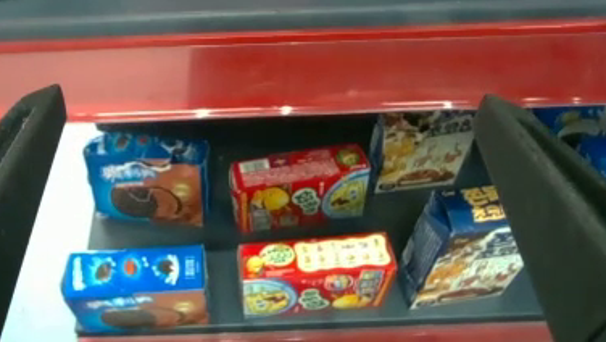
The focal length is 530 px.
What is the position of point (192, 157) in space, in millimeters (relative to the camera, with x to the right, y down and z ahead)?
(-122, -15, 578)

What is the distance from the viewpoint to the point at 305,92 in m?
0.25

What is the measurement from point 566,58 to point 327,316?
391 millimetres

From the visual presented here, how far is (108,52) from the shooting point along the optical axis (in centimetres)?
23.1

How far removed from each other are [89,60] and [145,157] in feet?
1.16

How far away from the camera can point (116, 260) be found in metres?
0.50

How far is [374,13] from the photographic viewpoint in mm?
245

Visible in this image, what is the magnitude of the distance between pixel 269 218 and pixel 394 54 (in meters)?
0.39

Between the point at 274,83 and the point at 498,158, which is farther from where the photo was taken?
the point at 274,83

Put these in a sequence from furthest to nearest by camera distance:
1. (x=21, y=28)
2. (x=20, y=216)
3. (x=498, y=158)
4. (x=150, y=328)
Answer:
(x=150, y=328)
(x=21, y=28)
(x=498, y=158)
(x=20, y=216)

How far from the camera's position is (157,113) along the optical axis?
0.25 m

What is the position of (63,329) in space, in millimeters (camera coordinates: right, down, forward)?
(-483, 323, 1035)

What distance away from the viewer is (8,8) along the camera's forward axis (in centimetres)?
23.1

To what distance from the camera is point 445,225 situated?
0.49 meters

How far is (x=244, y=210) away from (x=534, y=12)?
397 mm

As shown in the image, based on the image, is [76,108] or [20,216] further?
[76,108]

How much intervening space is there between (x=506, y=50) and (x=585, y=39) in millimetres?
35

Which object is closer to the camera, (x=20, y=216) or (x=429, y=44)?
(x=20, y=216)

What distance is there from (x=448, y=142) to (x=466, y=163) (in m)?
0.08

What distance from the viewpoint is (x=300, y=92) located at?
0.826 feet

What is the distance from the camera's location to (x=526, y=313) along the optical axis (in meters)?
0.61

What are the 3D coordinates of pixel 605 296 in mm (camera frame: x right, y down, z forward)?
(47, 19, 92)

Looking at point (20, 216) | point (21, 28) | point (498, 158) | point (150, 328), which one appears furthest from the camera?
point (150, 328)
